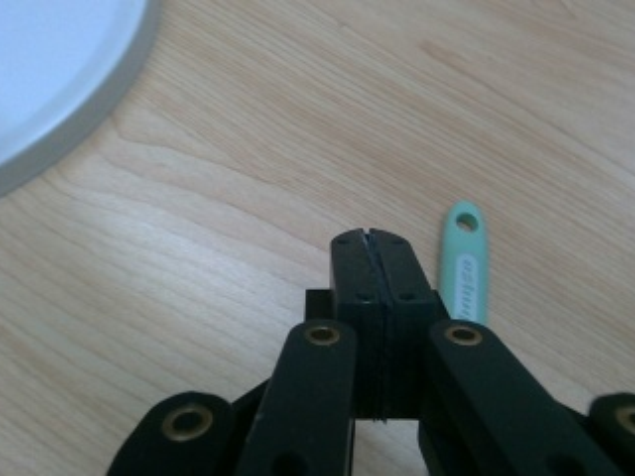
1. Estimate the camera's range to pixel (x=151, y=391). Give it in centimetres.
12.4 centimetres
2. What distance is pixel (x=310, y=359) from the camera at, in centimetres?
6.6 centimetres
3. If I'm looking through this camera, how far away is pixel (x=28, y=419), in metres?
0.120 metres
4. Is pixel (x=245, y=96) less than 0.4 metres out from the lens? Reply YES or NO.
YES
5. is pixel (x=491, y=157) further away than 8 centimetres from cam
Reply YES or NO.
YES
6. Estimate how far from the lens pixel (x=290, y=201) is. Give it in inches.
5.9 inches
